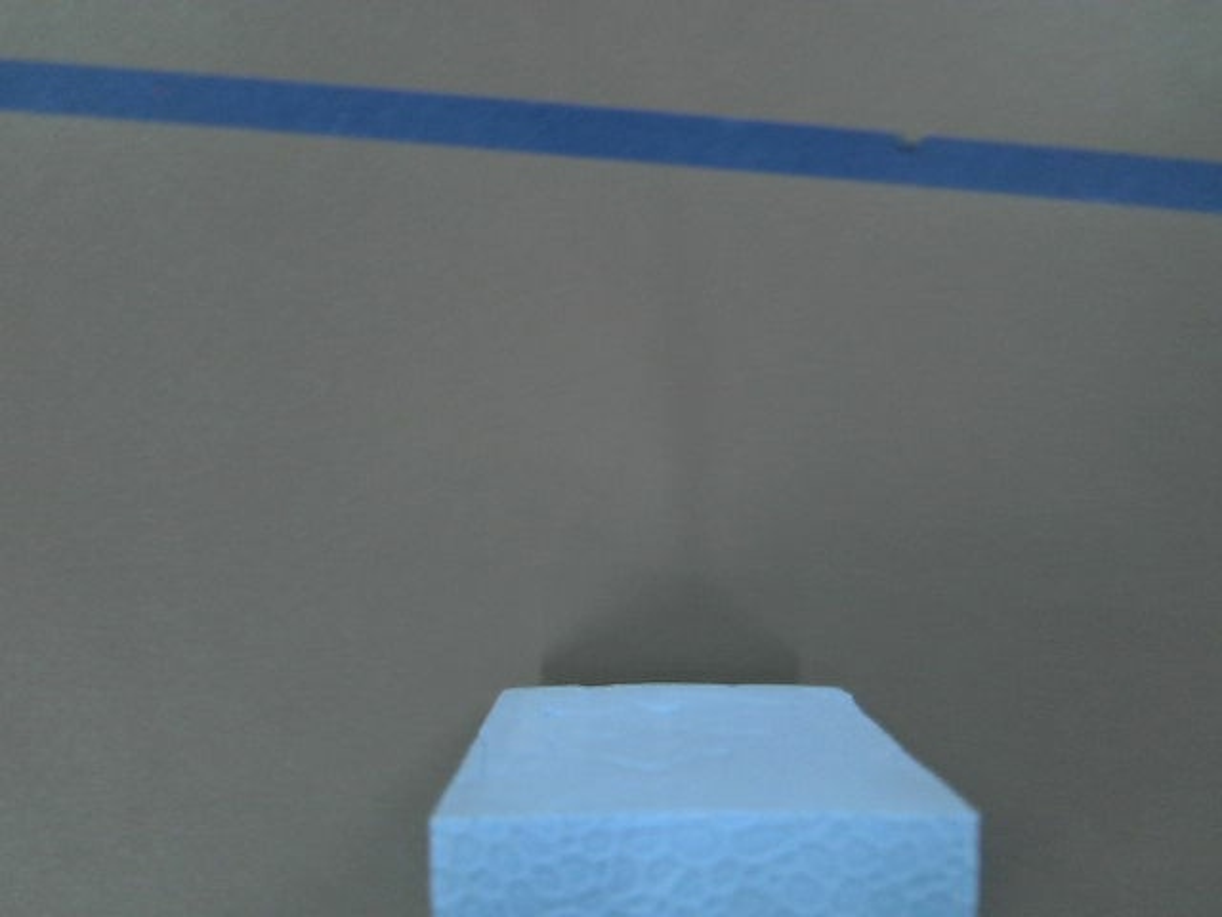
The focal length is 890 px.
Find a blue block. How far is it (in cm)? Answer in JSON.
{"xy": [625, 801], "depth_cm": 11.4}
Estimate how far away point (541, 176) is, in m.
0.18
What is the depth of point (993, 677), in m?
0.18
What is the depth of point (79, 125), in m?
0.18
